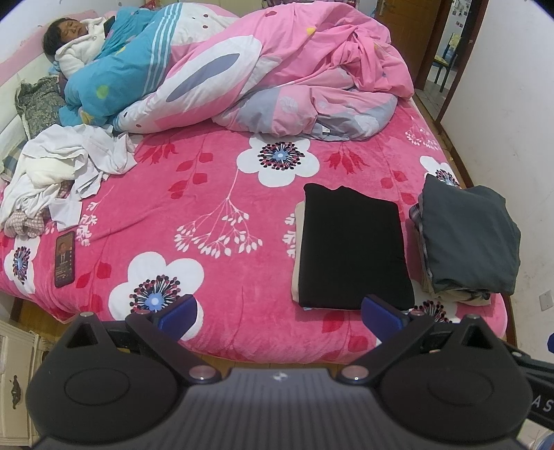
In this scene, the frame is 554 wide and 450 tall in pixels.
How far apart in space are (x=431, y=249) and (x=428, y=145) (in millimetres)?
622

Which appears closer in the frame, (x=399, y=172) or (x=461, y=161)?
(x=399, y=172)

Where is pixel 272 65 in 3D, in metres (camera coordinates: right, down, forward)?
(-0.018, -0.532, 0.678)

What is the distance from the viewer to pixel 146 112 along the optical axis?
648mm

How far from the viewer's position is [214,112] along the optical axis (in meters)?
0.736

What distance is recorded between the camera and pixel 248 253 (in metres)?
0.566

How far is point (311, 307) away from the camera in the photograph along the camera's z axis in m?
0.445

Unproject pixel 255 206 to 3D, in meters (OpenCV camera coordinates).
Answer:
(-0.056, -0.074, 0.642)

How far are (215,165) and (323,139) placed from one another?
1.149 feet

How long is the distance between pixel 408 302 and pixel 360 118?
635 millimetres

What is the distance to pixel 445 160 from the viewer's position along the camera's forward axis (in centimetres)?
81.5

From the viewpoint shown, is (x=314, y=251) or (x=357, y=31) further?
(x=357, y=31)

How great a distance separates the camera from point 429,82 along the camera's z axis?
2437mm

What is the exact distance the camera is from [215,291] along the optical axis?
51.5 cm

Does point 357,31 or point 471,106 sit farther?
point 471,106

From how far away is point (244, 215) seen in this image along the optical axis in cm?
62.4

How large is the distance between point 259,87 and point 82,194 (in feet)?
2.154

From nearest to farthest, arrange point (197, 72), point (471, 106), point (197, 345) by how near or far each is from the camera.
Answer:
point (197, 345) < point (197, 72) < point (471, 106)

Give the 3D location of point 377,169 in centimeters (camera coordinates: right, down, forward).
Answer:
(30.8, -20.6, 73.8)

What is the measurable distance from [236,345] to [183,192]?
421mm

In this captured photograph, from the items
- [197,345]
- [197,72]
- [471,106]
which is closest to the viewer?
[197,345]

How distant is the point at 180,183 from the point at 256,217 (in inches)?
9.88

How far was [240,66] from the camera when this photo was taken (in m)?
0.642
